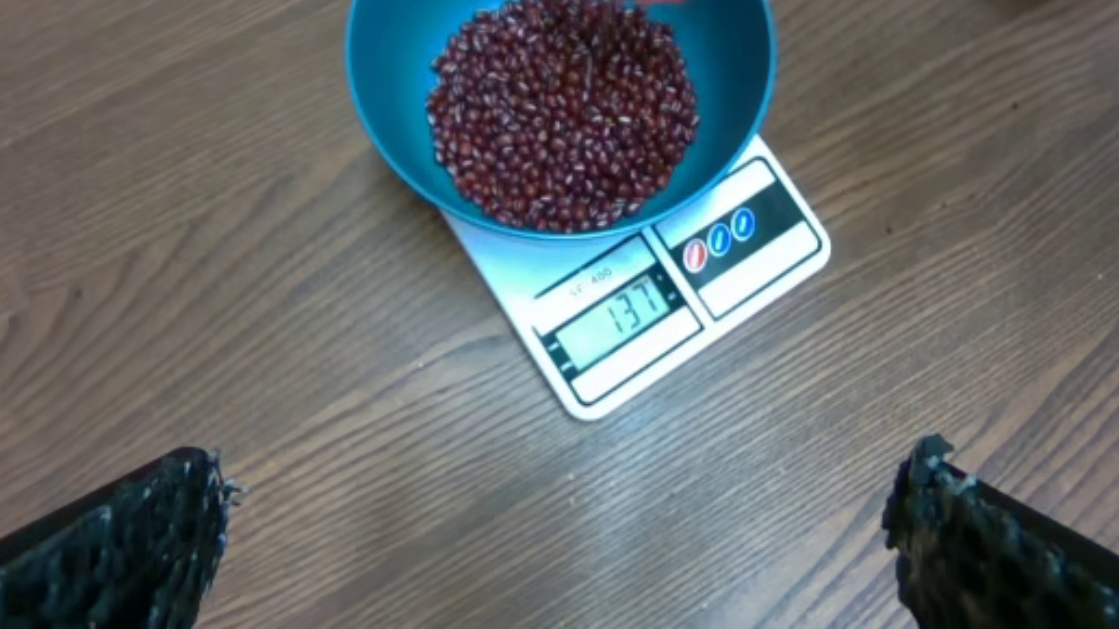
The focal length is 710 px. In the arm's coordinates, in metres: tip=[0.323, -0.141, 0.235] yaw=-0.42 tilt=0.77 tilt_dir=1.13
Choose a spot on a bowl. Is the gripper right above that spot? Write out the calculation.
Bowl: pixel (387, 33)
Going straight down, the gripper lands at: (551, 476)
Offset right in the image ≈ -0.074 m
Offset up in the image ≈ 0.178 m
Image right, in the arm's axes = (cos(yaw), sin(yaw)) = (cos(-0.42), sin(-0.42)) = (0.913, -0.408)
Image up, in the arm's axes = (-sin(yaw), cos(yaw)) = (0.408, 0.913)
Move = offset right × image right + offset up × image up = -0.074 × (0.913, -0.408) + 0.178 × (0.408, 0.913) = (0.005, 0.193) m
Target = tip + move = (0.323, -0.141) + (0.005, 0.193) = (0.328, 0.052) m
Length of the move = √(0.005² + 0.193²) = 0.193 m
Lined up (within 0.02 m)? 0.193 ≥ 0.02, so no
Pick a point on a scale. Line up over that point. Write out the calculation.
Scale: pixel (751, 250)
Going straight down, the gripper lands at: (551, 476)
Offset right in the image ≈ 0.094 m
Offset up in the image ≈ 0.104 m
Image right, in the arm's axes = (cos(yaw), sin(yaw)) = (cos(-0.42), sin(-0.42)) = (0.913, -0.408)
Image up, in the arm's axes = (-sin(yaw), cos(yaw)) = (0.408, 0.913)
Move = offset right × image right + offset up × image up = 0.094 × (0.913, -0.408) + 0.104 × (0.408, 0.913) = (0.128, 0.057) m
Target = tip + move = (0.323, -0.141) + (0.128, 0.057) = (0.451, -0.084) m
Length of the move = √(0.128² + 0.057²) = 0.140 m
Already lined up (within 0.02 m)? 0.140 ≥ 0.02, so no
